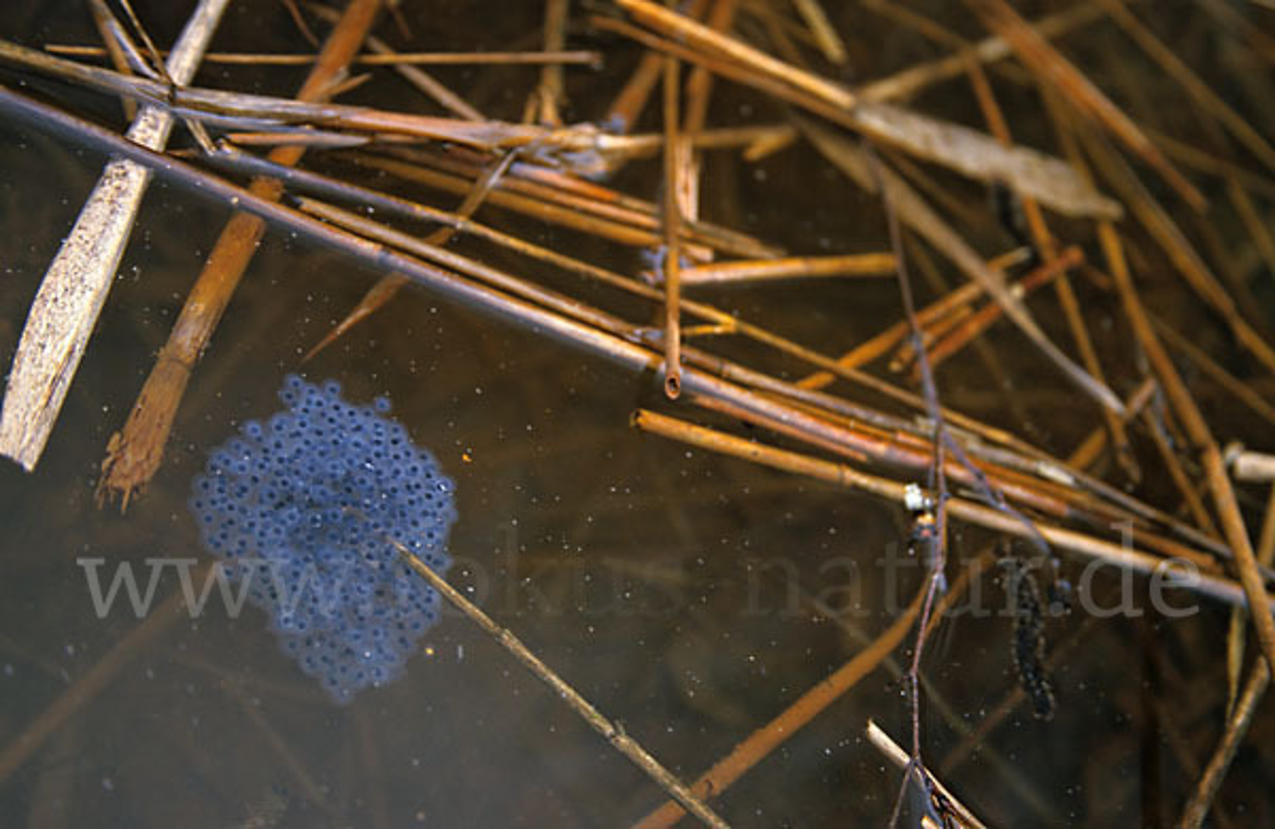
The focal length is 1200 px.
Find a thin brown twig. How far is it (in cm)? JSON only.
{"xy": [377, 56], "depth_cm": 34.8}
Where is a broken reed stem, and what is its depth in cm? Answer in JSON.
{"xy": [953, 506], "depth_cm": 33.3}
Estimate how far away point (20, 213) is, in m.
0.302
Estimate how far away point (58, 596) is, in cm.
28.3
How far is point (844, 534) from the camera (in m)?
0.328
